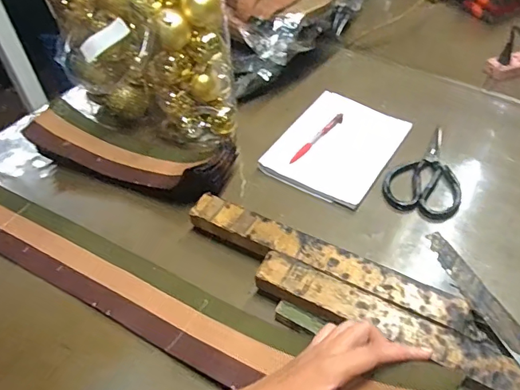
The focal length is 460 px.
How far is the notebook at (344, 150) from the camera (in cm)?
67.4
